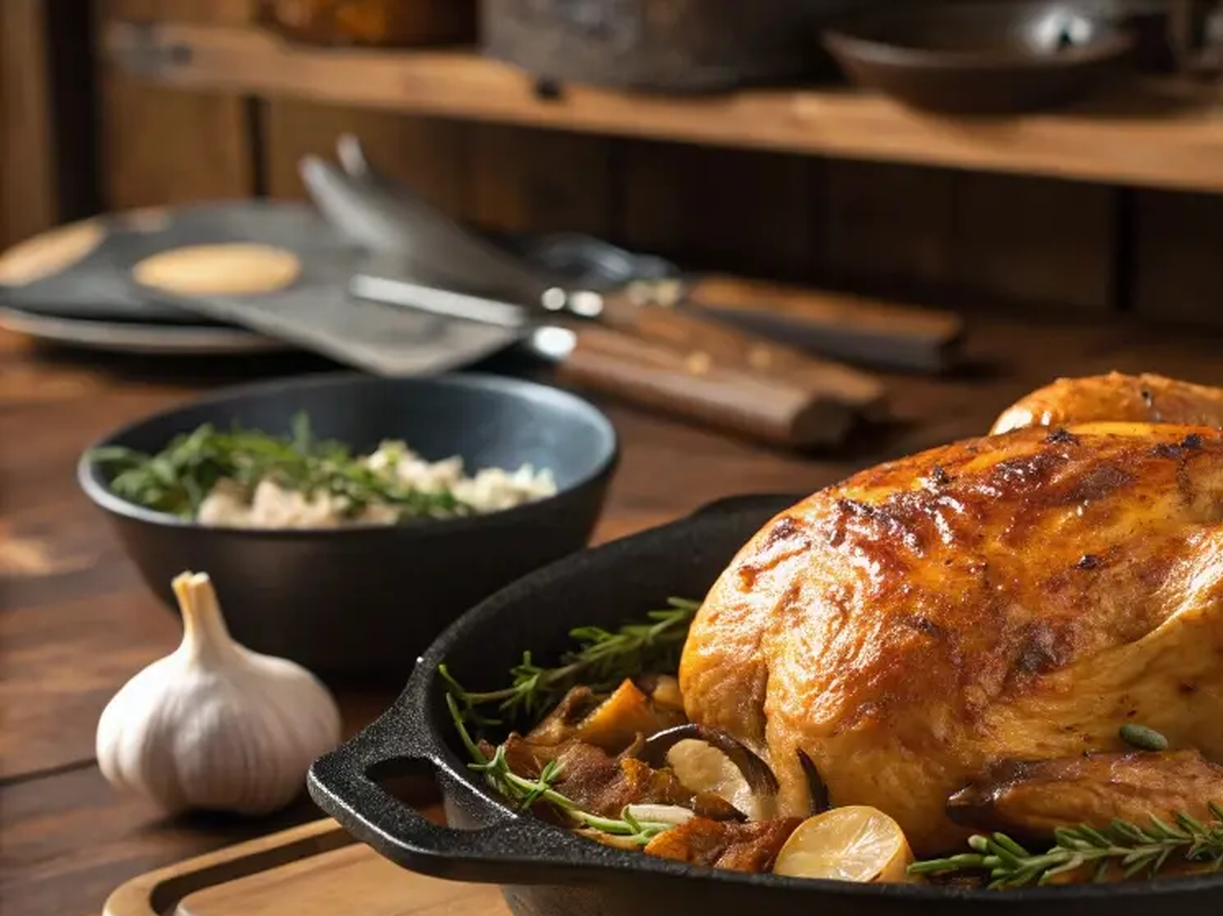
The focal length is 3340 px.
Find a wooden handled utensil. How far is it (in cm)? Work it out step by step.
Position in the image: (542, 291)
Endpoints: (302, 176), (880, 404)
Apparent size = sqrt((880 - 302)^2 + (404 - 176)^2) = 621 px
Actual size: about 27.3 cm
Depth = focal length * actual size / apparent size = 3340 * 27.3 / 621 = 146.8 cm
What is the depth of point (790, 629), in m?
0.86
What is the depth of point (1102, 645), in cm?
84.3
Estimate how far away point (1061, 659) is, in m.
0.84
